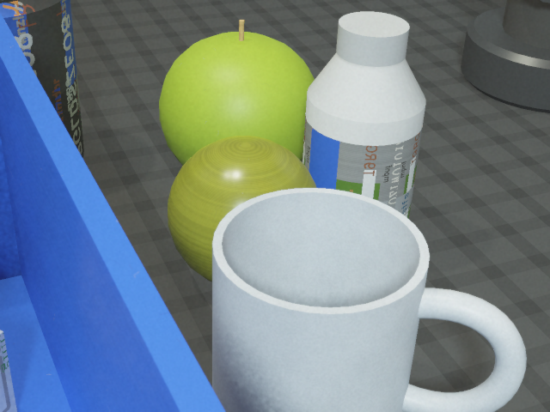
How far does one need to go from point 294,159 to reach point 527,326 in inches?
4.86

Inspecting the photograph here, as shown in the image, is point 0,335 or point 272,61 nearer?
point 0,335

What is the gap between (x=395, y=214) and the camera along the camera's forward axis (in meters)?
0.300

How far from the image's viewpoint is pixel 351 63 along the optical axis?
362mm

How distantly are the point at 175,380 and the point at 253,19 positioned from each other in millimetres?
532

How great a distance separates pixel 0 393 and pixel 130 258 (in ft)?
0.426

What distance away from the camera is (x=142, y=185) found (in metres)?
0.455

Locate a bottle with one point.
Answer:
(366, 113)

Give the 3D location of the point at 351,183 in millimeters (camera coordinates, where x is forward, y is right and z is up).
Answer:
(377, 34, 10)

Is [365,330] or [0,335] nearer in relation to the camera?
[365,330]

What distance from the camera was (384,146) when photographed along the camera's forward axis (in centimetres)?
36.7

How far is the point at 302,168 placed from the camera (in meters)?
0.365

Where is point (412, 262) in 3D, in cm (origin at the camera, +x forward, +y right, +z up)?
(29.2, 4.7, -1.9)

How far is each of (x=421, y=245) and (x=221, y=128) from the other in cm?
15.4

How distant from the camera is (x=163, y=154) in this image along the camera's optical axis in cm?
48.4

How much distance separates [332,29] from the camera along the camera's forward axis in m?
0.656

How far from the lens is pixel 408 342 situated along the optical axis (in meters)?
0.279

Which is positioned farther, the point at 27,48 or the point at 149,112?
the point at 149,112
